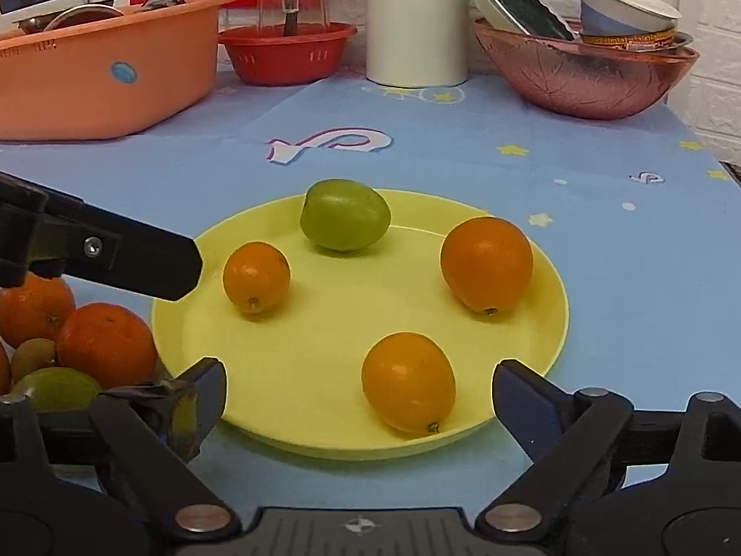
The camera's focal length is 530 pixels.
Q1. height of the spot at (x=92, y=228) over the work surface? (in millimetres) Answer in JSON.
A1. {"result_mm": 91}

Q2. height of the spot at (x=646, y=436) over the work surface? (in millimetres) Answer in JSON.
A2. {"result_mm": 80}

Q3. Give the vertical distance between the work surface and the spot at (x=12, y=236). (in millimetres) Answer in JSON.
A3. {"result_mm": 100}

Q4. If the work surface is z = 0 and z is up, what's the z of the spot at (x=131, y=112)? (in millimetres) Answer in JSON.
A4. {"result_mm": 26}

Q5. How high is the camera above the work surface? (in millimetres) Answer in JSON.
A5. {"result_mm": 151}

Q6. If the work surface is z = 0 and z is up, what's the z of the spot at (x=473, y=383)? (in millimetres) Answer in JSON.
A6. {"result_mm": 0}

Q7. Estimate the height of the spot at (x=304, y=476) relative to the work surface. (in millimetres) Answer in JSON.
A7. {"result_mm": 0}

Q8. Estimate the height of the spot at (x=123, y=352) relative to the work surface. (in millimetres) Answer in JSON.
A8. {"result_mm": 24}

